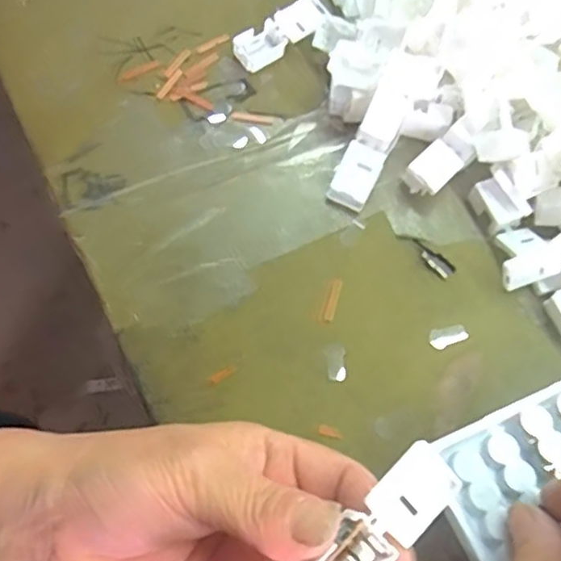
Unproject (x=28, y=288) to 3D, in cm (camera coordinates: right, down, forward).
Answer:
(-41.7, 1.3, 105.0)

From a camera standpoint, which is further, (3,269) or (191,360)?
(3,269)

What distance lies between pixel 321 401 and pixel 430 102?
165mm

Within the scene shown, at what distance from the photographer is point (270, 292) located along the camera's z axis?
0.297m

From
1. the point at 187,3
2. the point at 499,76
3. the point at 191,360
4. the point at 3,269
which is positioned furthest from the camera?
the point at 3,269

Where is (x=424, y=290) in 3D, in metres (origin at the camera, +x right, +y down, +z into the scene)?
(0.069, 0.005, 0.303)

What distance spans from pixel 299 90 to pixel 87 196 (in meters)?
0.128

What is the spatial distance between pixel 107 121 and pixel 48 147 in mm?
33

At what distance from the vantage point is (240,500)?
19.5 cm

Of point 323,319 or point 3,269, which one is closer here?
point 323,319

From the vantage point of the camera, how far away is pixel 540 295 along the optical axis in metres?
0.303

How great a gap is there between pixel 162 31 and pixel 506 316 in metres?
0.242

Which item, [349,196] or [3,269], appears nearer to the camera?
[349,196]

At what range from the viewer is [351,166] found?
315 mm

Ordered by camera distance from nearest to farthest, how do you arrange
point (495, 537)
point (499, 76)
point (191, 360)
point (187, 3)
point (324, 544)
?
point (324, 544) → point (495, 537) → point (191, 360) → point (499, 76) → point (187, 3)

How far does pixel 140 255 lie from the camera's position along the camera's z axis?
303 mm

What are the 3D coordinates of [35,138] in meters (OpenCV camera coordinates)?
(-0.126, -0.073, 0.325)

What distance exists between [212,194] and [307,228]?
5.0cm

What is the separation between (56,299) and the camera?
3.441ft

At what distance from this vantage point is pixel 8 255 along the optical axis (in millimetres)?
1077

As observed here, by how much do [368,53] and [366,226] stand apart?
9.0 centimetres

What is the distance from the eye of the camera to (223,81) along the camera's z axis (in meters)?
0.349

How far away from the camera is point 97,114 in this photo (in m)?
0.331
